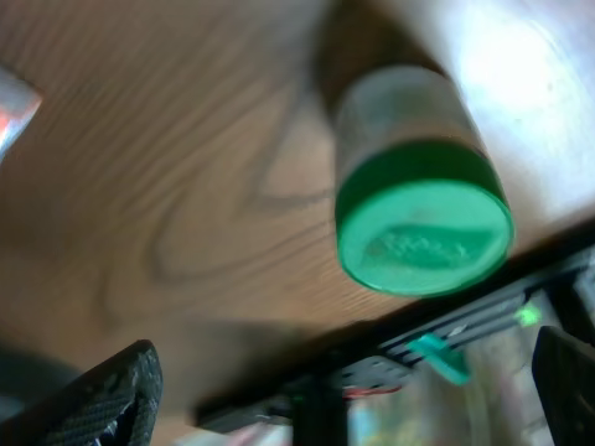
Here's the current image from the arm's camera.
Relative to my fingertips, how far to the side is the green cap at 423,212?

Right 28 millimetres.

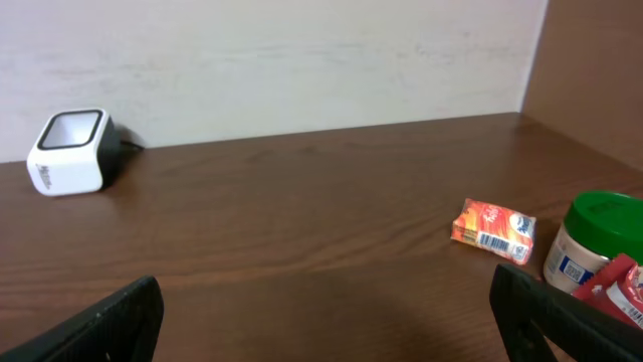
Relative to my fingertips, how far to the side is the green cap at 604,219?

Right 223 millimetres.

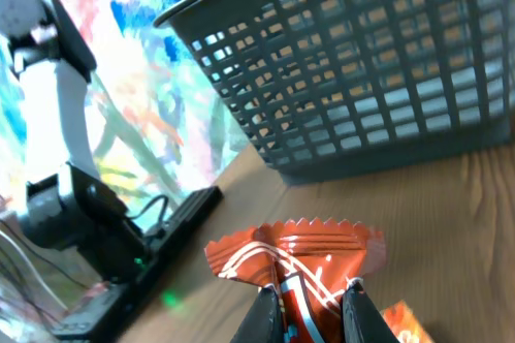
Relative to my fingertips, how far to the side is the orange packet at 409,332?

Right 65 millimetres.

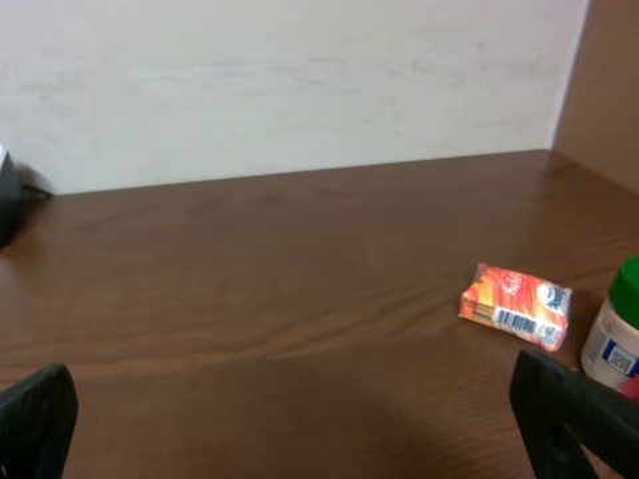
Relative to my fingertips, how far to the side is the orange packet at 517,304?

Right 179 millimetres.

